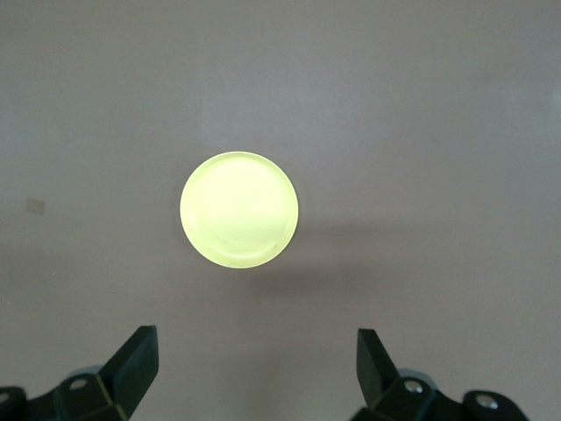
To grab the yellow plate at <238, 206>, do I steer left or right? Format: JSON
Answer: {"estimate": "left"}
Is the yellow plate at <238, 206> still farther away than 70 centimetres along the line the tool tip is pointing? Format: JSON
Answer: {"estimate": false}
